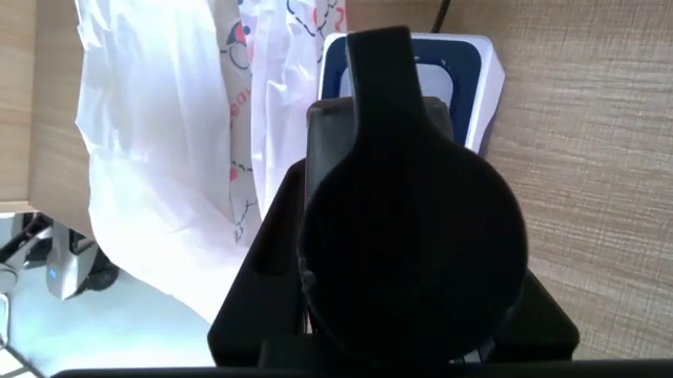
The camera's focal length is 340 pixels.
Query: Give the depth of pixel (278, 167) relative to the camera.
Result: 20.6 centimetres.
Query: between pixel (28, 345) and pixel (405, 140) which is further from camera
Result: Pixel (28, 345).
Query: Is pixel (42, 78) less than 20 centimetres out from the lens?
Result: No.
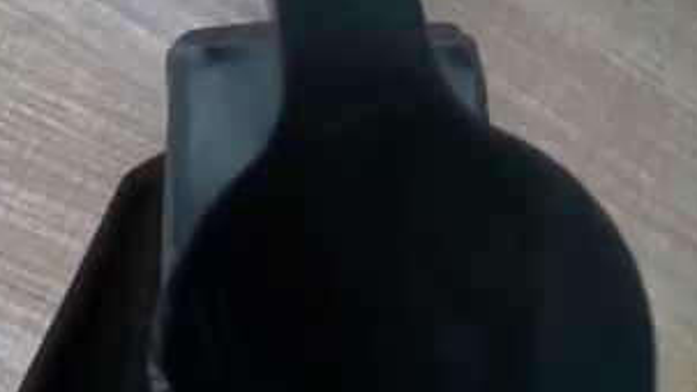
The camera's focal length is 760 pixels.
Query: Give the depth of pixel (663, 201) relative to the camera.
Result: 22.1 centimetres.
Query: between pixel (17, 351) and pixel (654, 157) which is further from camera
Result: Pixel (654, 157).
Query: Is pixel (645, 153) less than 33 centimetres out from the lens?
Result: Yes.
